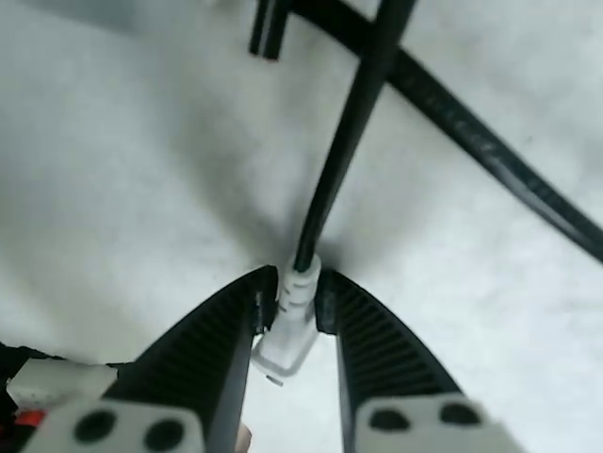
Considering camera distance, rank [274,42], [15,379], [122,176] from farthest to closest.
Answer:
[15,379] > [122,176] > [274,42]

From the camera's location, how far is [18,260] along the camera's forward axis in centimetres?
15.9

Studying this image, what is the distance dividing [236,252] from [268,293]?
0.018 metres

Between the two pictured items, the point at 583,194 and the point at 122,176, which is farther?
the point at 122,176

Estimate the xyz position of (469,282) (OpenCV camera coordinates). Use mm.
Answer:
(47, 17, 117)

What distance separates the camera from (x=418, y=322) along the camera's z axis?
13.2 cm

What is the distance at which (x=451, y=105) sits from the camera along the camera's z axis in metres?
0.076

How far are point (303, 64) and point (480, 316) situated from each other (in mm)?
86

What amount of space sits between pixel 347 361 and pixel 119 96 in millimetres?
82

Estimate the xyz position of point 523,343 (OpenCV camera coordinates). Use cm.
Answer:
(6.7, 3.6, 12.7)

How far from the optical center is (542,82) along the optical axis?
0.081m

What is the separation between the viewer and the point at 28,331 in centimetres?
19.1

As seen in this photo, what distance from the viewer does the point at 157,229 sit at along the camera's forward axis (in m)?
0.132

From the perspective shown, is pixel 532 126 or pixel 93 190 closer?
pixel 532 126

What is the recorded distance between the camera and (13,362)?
20.7 centimetres

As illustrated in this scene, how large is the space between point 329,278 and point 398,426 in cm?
5.1

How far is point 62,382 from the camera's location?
0.632ft
